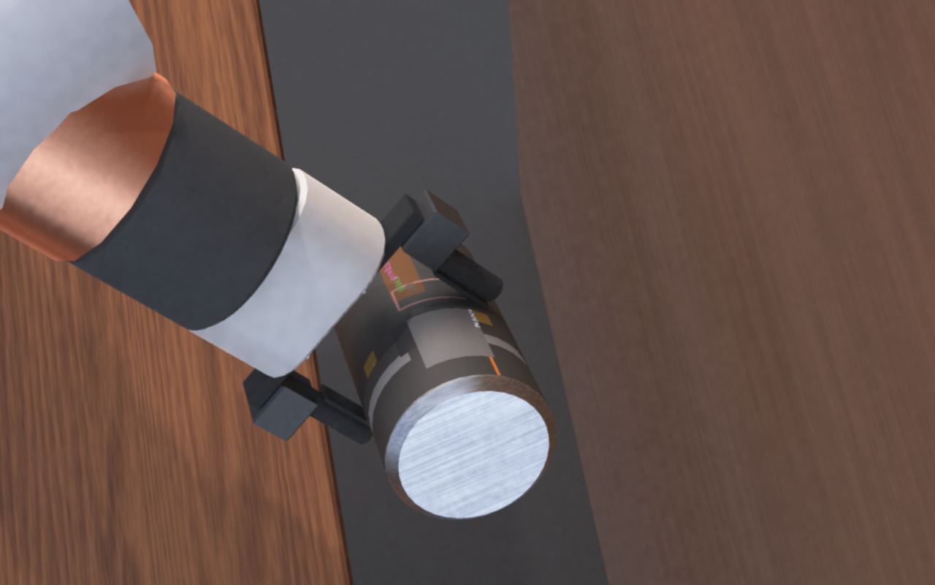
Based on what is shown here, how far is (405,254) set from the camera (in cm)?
73.6

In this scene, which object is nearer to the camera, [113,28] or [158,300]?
[113,28]

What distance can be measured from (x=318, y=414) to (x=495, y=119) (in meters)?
1.324

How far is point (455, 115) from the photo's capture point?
202.2 cm

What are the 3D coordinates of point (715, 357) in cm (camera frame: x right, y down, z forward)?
(11.7, 3.1, 85.7)

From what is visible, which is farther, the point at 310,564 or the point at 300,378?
the point at 310,564

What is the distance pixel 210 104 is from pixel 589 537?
953 mm

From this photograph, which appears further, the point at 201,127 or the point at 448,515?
the point at 448,515

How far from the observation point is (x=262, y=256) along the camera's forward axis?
642 mm

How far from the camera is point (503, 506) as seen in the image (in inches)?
27.27

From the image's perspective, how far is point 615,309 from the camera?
1250mm

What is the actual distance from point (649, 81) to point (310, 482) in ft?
0.844

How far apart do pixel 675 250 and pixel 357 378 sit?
0.260 metres

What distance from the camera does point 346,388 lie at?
6.183 ft

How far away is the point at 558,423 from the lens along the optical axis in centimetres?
185.4

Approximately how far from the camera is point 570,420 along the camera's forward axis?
1.855m

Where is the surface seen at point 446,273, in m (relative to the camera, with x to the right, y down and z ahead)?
(-0.008, -0.007, 0.701)

